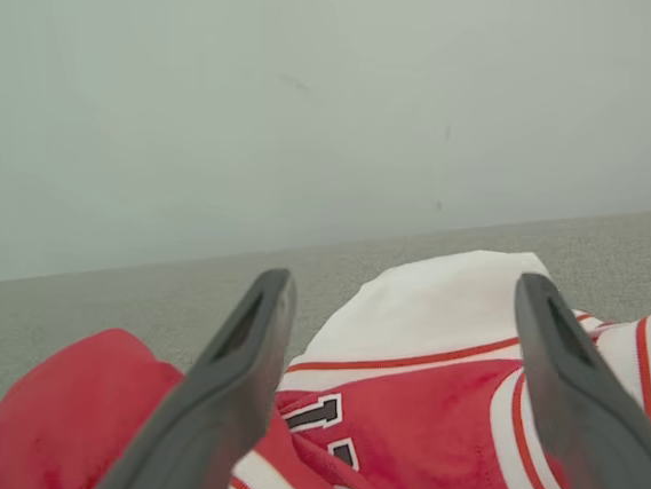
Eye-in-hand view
[request] The surface at (214, 251) — depth?
A) 45.4 centimeters
B) 80.0 centimeters
C) 141.2 centimeters
D) 25.7 centimeters
[reply] B) 80.0 centimeters
[request] I'd like the distance from the camera to the surface at (50, 378).
A) 13.3 centimeters
B) 23.4 centimeters
C) 7.6 centimeters
[reply] B) 23.4 centimeters
[request] does the surface at (497, 341) sit closer to the lens than the surface at (453, 60) does
A) No
B) Yes
[reply] B) Yes
[request] How far back is the surface at (88, 233) relative to the surface at (435, 386), as seen by the camera?
A) 111.5 centimeters
B) 349.5 centimeters
C) 63.0 centimeters
D) 197.4 centimeters
[reply] C) 63.0 centimeters
[request] Depth of the surface at (68, 18) from the viewer?
A) 128.5 centimeters
B) 67.3 centimeters
[reply] B) 67.3 centimeters
